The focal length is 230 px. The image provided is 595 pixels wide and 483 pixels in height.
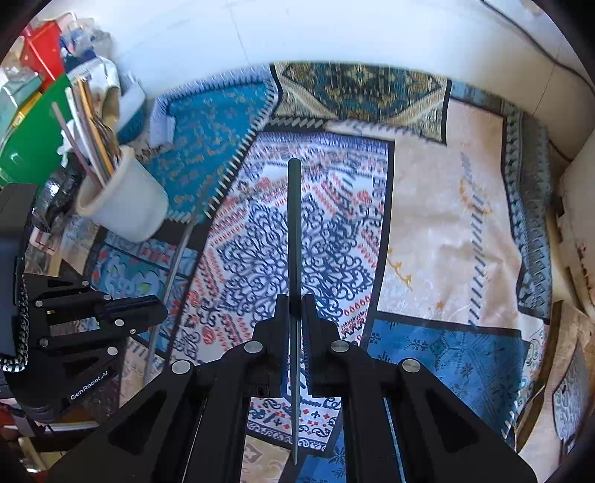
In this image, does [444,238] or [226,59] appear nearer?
[444,238]

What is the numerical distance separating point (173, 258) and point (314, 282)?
151 mm

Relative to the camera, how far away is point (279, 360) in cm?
7.2

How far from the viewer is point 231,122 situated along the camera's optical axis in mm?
297

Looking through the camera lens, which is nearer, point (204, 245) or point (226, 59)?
point (204, 245)

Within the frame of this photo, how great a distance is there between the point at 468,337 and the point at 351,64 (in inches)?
13.16

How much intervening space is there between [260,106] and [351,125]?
0.482 ft

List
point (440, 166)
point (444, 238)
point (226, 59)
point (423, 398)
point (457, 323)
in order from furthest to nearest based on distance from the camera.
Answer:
point (226, 59)
point (440, 166)
point (444, 238)
point (457, 323)
point (423, 398)

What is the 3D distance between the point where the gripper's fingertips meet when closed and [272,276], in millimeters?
74

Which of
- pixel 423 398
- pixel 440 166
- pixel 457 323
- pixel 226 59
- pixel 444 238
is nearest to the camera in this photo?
pixel 423 398

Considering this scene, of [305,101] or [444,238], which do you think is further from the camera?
[305,101]

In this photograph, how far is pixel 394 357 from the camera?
0.157m

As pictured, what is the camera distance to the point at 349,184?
22.2 cm

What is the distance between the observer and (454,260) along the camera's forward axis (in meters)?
0.174

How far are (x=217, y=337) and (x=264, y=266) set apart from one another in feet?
0.258

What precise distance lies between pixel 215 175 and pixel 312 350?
9.51 inches

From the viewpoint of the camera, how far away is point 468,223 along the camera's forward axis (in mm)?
182

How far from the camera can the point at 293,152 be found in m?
0.248

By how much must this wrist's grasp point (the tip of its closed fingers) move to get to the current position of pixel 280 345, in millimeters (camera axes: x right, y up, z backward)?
(-5, 0, 51)

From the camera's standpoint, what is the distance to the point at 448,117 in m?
0.218

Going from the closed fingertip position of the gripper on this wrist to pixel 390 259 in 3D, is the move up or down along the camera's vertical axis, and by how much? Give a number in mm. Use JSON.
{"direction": "up", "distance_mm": 24}

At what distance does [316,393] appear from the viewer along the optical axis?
0.064 meters

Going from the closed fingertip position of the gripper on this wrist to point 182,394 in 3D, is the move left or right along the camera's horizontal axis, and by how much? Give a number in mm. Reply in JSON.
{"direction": "left", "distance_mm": 33}

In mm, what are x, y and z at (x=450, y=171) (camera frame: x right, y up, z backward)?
(183, 85, -207)

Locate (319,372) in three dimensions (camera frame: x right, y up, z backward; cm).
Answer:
(1.0, -4.2, -6.7)

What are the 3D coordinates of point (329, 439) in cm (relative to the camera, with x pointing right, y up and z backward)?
(3.2, -16.2, -13.8)

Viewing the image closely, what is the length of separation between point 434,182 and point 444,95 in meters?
0.135
